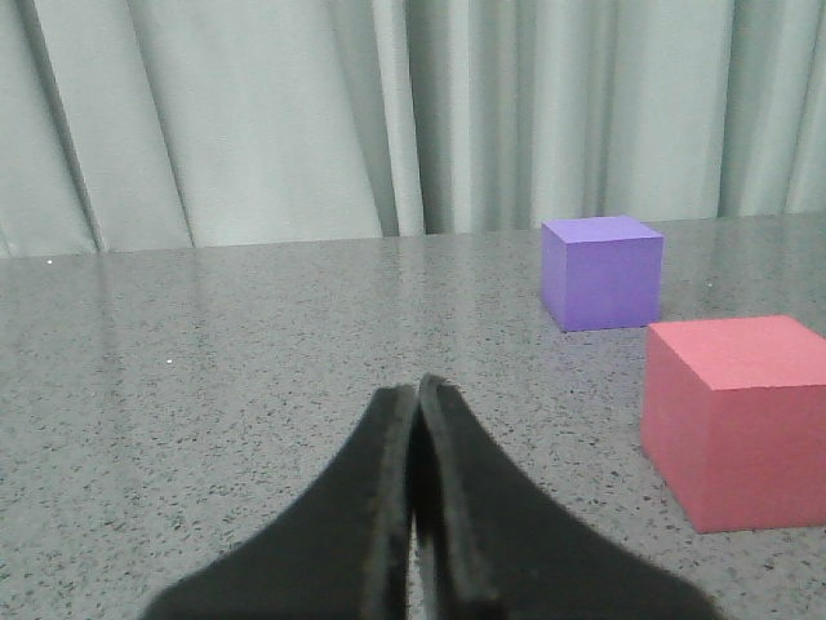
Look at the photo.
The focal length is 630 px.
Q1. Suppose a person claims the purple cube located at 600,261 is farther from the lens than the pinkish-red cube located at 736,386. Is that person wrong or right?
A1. Right

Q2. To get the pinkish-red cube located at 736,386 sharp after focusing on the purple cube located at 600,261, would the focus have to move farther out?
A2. No

